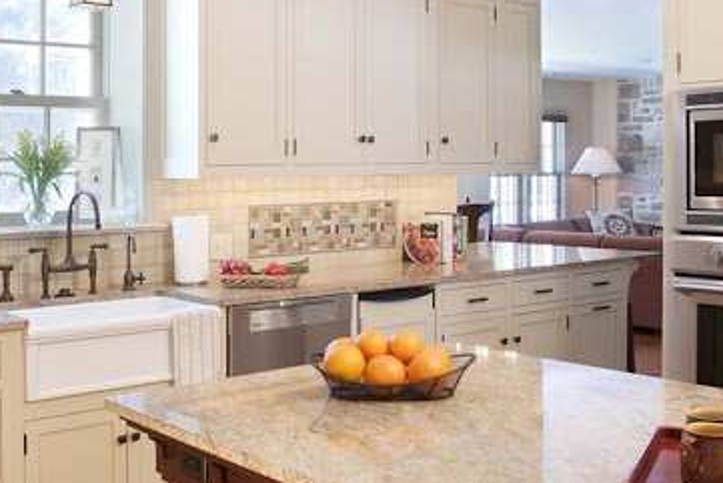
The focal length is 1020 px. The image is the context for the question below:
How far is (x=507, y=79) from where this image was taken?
538cm

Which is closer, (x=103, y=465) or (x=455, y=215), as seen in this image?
(x=103, y=465)

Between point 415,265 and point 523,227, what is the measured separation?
19.3ft

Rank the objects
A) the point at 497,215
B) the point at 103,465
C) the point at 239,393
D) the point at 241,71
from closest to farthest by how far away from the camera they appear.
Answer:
the point at 239,393
the point at 103,465
the point at 241,71
the point at 497,215

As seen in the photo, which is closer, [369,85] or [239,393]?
[239,393]

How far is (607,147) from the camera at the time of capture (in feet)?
42.1

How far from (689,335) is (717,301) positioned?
0.57 ft

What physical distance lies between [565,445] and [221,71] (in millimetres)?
2698

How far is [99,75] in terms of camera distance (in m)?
4.30

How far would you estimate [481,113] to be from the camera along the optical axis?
207 inches

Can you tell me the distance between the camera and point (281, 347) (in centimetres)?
394

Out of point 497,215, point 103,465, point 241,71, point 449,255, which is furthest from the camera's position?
point 497,215

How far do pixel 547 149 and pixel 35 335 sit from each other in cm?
1004

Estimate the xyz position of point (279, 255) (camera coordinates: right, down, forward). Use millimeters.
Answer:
(-379, 64, 4672)

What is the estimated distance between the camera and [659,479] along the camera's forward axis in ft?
5.28

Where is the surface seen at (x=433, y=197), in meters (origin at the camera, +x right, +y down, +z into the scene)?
(0.38, -0.23, 5.40)

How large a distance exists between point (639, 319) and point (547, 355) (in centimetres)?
420

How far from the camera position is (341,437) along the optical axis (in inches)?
74.7

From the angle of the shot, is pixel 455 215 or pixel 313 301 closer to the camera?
pixel 313 301

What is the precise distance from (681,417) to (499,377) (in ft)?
1.59

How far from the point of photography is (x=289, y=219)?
4.72 meters

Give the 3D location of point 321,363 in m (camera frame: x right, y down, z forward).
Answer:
(-0.09, 0.26, 2.21)

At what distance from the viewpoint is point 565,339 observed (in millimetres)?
5191
